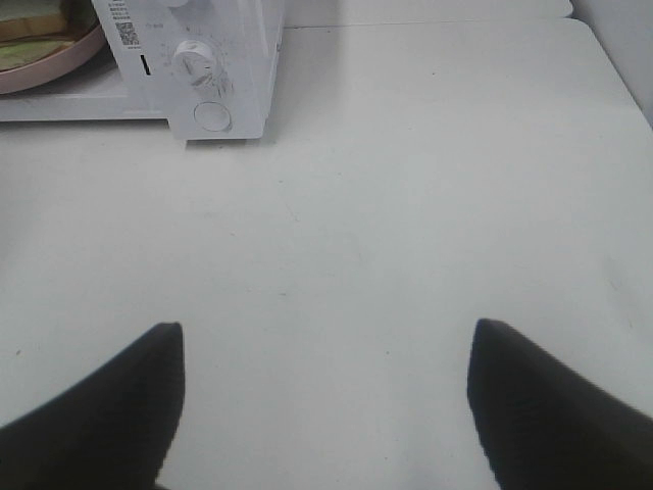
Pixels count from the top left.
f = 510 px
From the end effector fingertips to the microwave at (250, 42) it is 393mm.
